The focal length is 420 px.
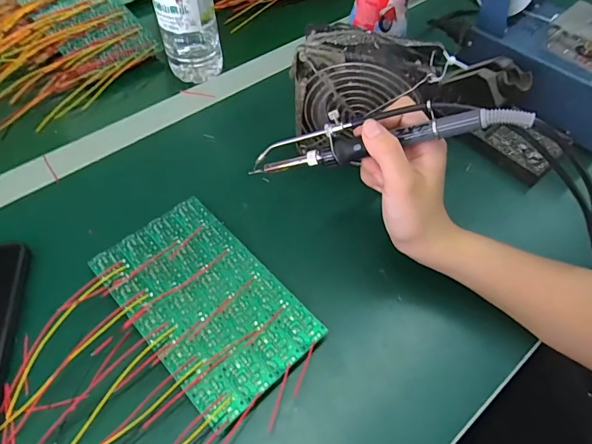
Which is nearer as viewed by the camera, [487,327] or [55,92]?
[487,327]

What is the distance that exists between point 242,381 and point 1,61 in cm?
48.8

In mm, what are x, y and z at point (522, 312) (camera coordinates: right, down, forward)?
(172, 69, 311)

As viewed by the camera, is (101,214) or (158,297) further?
(101,214)

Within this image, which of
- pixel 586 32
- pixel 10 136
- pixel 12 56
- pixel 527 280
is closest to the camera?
pixel 527 280

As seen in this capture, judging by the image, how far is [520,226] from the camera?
45.8cm

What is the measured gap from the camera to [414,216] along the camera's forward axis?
0.958 feet

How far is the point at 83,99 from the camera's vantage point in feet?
1.620

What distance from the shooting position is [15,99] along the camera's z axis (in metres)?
0.496

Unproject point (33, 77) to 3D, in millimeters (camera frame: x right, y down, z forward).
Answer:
(-307, -170, 511)

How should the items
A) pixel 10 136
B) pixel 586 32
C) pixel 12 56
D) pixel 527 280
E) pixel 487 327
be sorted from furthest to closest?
1. pixel 12 56
2. pixel 10 136
3. pixel 586 32
4. pixel 487 327
5. pixel 527 280

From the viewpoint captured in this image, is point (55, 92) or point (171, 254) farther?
point (55, 92)

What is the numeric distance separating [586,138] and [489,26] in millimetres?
155

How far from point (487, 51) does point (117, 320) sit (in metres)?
0.437

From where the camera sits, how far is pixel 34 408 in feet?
0.973

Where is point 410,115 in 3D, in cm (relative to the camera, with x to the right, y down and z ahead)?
(8.4, -7.8, 30.6)

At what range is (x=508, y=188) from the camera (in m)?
0.441

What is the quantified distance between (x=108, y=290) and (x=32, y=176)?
0.564 feet

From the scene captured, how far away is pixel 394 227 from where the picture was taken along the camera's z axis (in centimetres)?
30.6

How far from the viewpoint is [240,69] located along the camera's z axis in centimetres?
51.0

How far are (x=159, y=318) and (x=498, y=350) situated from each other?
267 mm

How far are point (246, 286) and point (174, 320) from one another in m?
0.059

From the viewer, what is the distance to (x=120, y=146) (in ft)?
1.470
